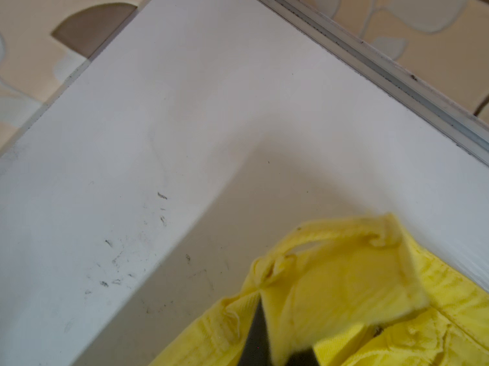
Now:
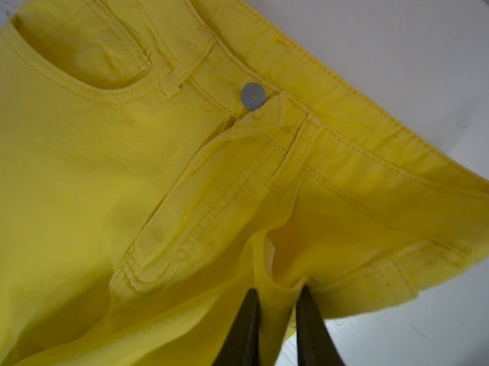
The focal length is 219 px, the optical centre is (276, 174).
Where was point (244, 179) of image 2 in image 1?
out of view
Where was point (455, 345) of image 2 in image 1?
out of view
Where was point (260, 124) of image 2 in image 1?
out of view
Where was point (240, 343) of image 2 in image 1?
on the gripper
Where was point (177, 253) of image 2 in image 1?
out of view
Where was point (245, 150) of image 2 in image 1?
out of view
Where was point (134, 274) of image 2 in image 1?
out of view
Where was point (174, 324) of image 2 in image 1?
out of view
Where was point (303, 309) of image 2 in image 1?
on the gripper
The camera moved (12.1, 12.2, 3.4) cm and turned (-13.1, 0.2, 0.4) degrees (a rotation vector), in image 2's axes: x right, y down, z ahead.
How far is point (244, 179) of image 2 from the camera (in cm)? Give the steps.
In image 1: out of view, so can't triangulate
Depth ≈ 13.4 cm
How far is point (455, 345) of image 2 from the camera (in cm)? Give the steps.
In image 1: out of view, so can't triangulate
Depth ≈ 14.3 cm
